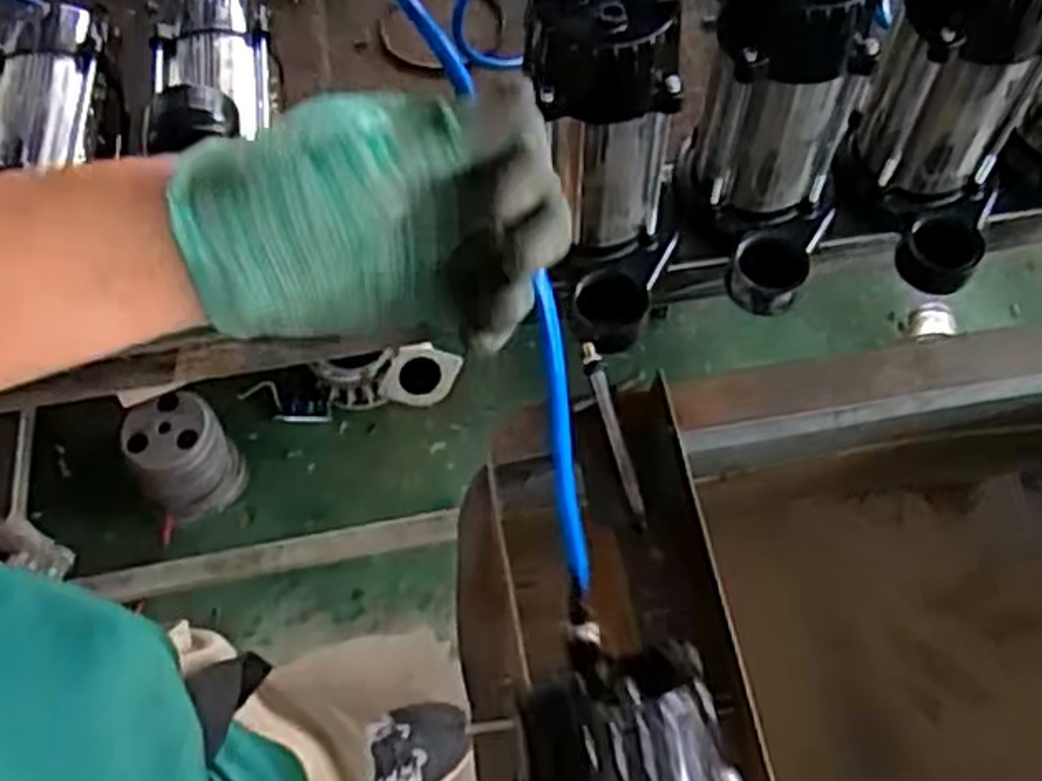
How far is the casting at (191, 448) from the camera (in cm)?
142.3
